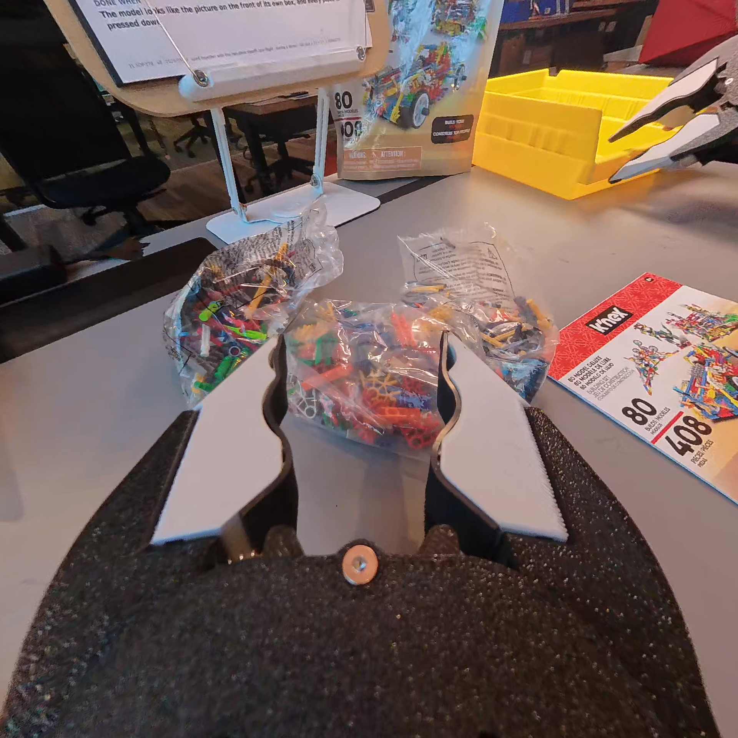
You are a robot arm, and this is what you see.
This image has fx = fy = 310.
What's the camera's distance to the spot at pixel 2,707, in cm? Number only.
13

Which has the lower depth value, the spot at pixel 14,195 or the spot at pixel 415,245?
spot at pixel 415,245

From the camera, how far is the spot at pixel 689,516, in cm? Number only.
17

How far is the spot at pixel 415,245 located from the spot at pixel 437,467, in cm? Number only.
19

